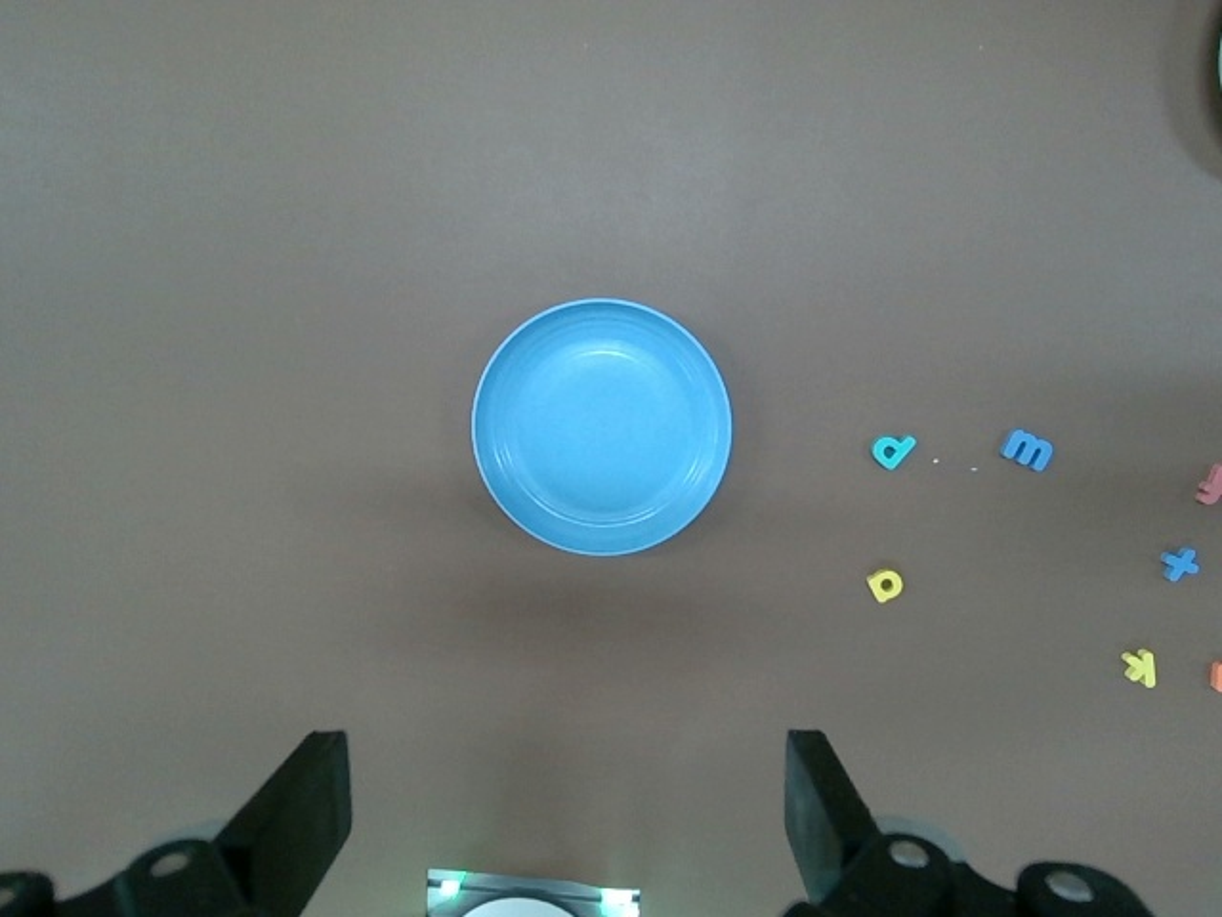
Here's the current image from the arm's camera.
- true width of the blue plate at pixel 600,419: 19.6 cm
